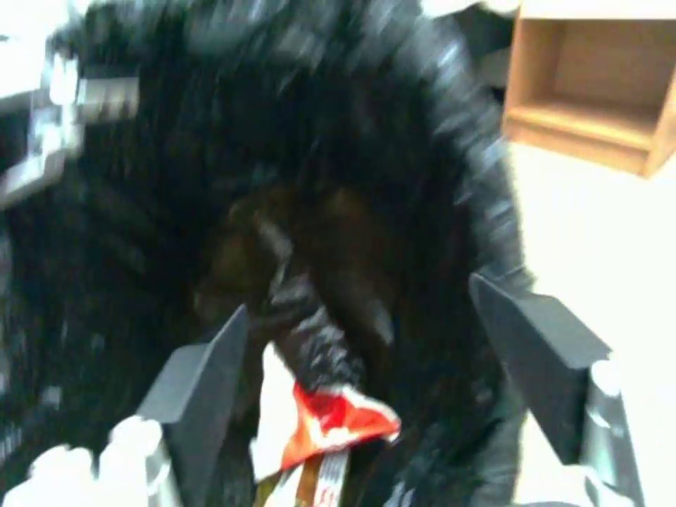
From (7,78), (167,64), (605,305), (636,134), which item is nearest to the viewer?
(7,78)

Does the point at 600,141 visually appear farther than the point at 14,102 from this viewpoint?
Yes

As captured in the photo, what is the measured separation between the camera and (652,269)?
24.48 inches

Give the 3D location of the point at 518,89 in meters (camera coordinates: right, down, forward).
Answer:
(0.553, -0.371, 1.064)

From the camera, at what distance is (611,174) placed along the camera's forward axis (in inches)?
35.20

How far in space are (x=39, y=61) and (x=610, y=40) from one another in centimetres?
134.1

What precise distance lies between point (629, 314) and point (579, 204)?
31.7 cm

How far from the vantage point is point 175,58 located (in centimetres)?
19.7

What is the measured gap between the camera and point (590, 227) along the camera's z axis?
73.6cm

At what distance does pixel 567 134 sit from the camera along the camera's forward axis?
96.1 centimetres

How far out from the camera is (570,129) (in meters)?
0.955

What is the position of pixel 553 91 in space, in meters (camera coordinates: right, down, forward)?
(0.728, -0.403, 1.173)

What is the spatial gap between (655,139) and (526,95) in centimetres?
36.3

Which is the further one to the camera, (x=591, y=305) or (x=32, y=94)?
(x=591, y=305)

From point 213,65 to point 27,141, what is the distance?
9.3 cm

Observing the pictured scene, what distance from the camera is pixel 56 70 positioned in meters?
0.156

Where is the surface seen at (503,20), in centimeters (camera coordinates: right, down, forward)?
(48.9, -51.2, 102.4)

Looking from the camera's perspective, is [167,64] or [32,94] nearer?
[32,94]

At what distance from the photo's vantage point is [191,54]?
0.643 ft

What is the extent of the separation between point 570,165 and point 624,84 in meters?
0.288

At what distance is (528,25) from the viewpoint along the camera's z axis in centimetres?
99.6

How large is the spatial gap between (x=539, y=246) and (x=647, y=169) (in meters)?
0.400

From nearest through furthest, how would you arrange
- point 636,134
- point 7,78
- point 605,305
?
1. point 7,78
2. point 605,305
3. point 636,134
